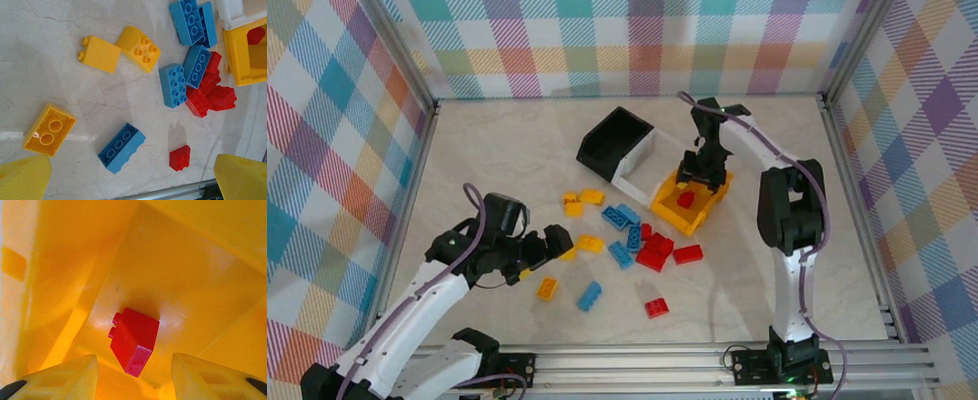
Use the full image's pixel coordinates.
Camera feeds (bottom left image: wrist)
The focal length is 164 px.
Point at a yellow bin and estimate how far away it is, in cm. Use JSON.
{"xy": [196, 270], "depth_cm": 10.2}
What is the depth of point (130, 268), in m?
0.110
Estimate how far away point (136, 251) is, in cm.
10.4
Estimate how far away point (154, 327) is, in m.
0.111
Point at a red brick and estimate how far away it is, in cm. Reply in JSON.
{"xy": [134, 340], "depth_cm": 9.7}
